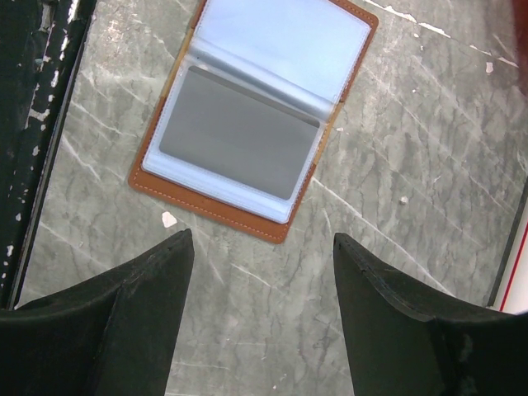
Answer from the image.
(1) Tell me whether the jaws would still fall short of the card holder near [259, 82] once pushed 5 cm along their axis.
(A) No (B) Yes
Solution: B
